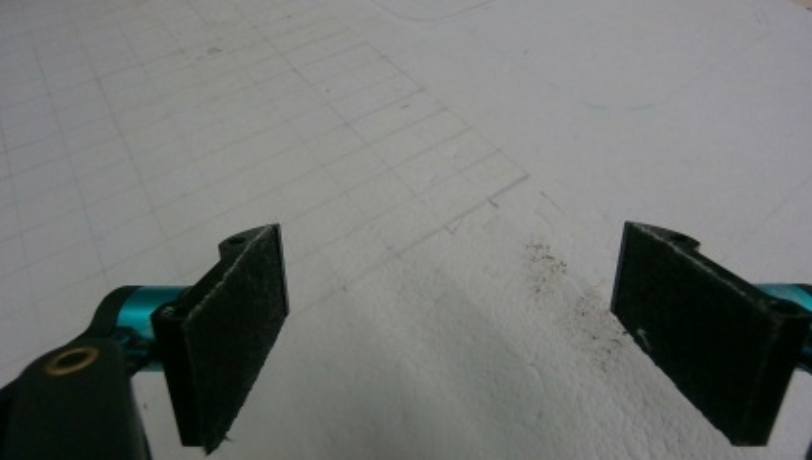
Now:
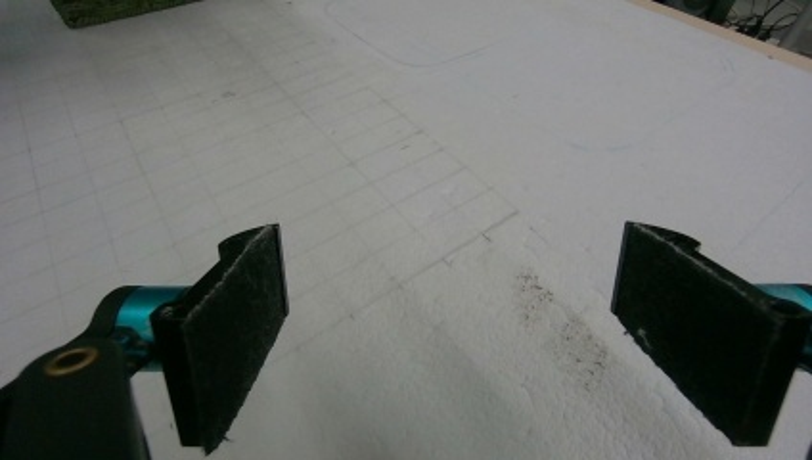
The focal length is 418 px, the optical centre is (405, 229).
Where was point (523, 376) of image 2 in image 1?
[533, 354]
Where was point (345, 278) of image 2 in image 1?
[338, 247]
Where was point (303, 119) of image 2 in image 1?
[295, 77]
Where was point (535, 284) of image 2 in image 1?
[546, 254]
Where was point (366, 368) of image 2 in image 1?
[360, 345]
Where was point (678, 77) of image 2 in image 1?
[706, 31]
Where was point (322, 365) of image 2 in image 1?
[311, 341]
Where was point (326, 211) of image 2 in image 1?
[318, 175]
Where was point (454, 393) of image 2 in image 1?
[456, 373]
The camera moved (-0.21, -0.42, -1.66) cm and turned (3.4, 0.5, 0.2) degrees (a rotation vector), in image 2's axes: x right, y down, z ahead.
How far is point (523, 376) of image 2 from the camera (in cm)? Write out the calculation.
Same point in image 1: (533, 354)
Lens distortion: small
Without the rotation = (533, 354) rotated by (-3.4, -0.5, -0.2) degrees = (532, 381)
Parallax in x = 532 − 523 = 9 px, too small to triangulate
Estimated depth ≈ 15.1 cm
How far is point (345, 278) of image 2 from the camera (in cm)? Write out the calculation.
Same point in image 1: (338, 247)
Lens distortion: small
Without the rotation = (338, 247) rotated by (-3.4, -0.5, -0.2) degrees = (334, 272)
Parallax in x = 334 − 345 = -11 px
Pixels from centre = 334 − 405 = -71 px
Depth = (focal length × move right − pixels from centre × move ahead) / parallax = (418 × (-0.21) − (-71) × (-1.66)) / (-11) = (-87.78 − 117.86) / (-11) = -205.64 / (-11) = 18.7 cm
